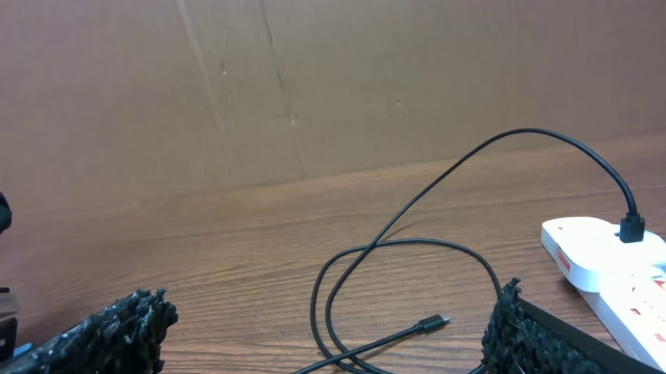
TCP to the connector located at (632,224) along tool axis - 5.9 in
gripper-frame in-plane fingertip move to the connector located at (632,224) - 9.1 in to the right, 2.5 in down
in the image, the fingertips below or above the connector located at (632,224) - below
